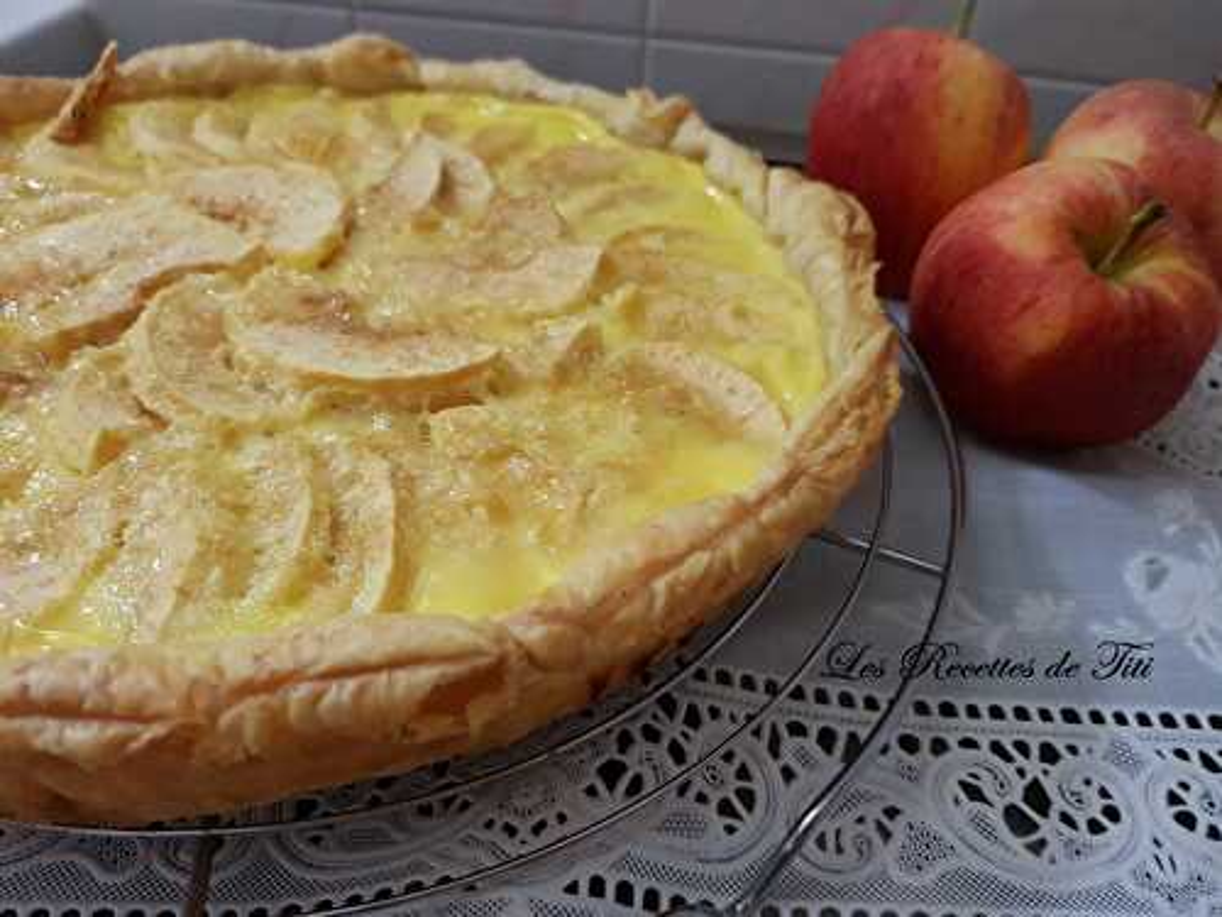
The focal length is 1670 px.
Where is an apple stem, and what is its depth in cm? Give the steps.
Pixel: (1130, 235)
Edges: (1098, 272), (1159, 201)
Apparent size = √((1159 - 1098)² + (272 - 201)²) = 94 px
Actual size ≈ 2.4 cm
Depth = focal length × actual size / apparent size = 1670 × 2.4 / 94 = 42.6 cm
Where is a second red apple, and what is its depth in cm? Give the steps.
Pixel: (915, 133)
Edges: (881, 289), (964, 40)
Apparent size = √((964 - 881)² + (289 - 40)²) = 262 px
Actual size ≈ 7.7 cm
Depth = focal length × actual size / apparent size = 1670 × 7.7 / 262 = 49.1 cm
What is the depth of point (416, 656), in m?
0.333
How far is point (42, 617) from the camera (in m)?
0.349
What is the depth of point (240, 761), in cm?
33.1
